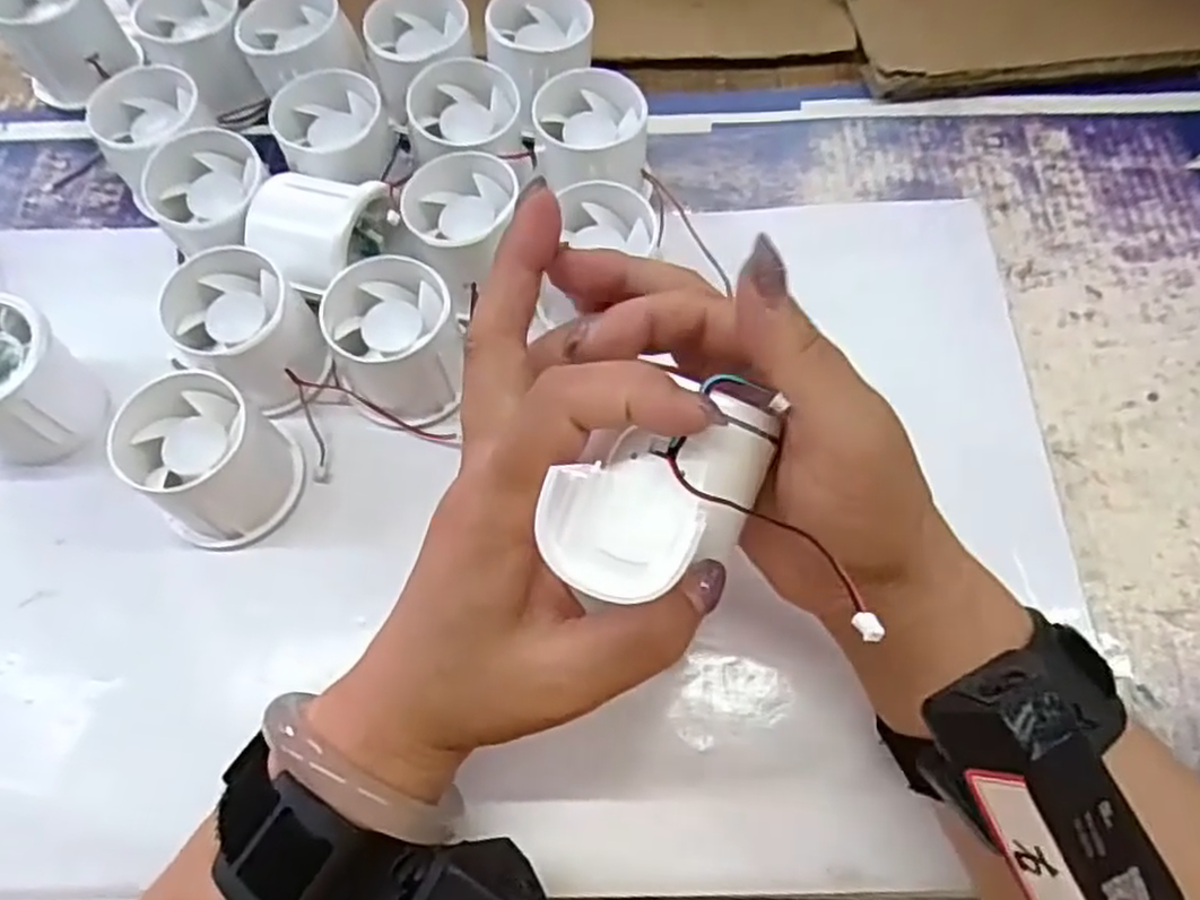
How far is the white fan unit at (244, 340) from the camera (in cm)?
34.0
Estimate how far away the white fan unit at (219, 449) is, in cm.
31.8
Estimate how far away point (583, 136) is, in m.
0.353
